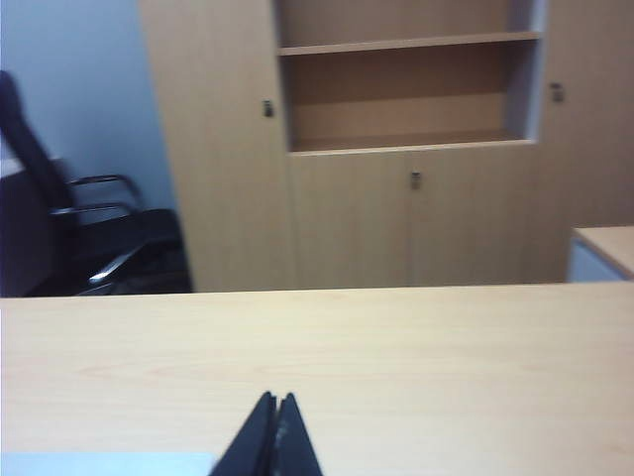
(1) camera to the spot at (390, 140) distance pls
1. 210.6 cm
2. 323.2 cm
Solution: 1. 210.6 cm
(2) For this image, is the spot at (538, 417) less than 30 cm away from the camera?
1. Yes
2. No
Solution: 2. No
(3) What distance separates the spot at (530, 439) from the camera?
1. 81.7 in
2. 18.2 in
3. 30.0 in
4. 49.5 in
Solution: 2. 18.2 in
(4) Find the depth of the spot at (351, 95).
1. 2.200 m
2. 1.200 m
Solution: 1. 2.200 m
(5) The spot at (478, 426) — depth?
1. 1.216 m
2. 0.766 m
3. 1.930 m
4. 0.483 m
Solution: 4. 0.483 m
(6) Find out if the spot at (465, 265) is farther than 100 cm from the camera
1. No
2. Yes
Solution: 2. Yes
